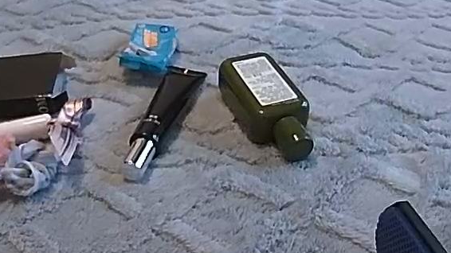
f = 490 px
Question: When the large green bottle near x=259, y=91 is pulled away from the black tube, which side of the large green bottle near x=259, y=91 goes last, right or left?
Answer: left

Question: Suppose an object were set at the exact midpoint of the blue snack packet near x=153, y=44 and the large green bottle near x=259, y=91. Would it show up right of the blue snack packet near x=153, y=44 in the image?
Answer: yes

